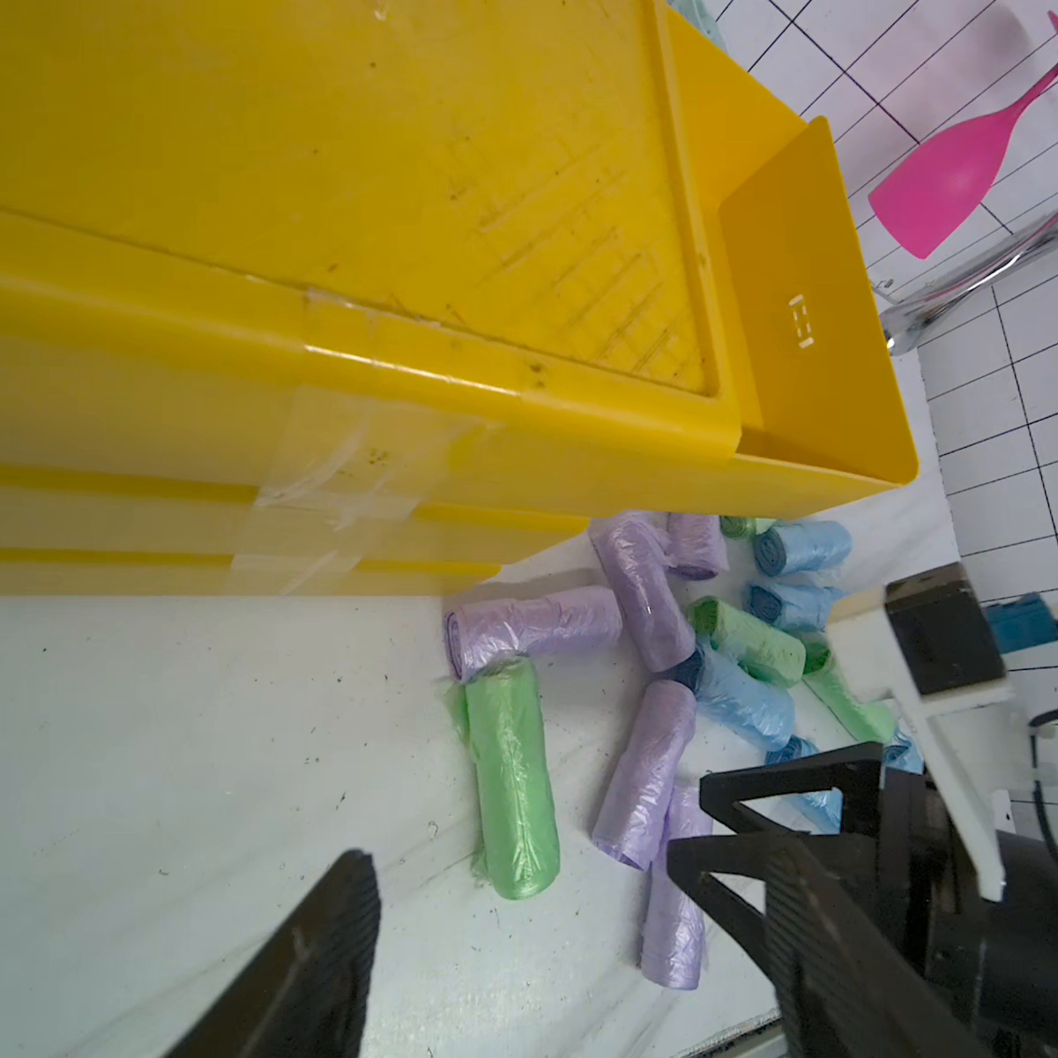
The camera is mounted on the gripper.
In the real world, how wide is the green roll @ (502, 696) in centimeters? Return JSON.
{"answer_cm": 3.8}

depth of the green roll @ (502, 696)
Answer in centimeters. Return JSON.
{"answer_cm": 32.0}

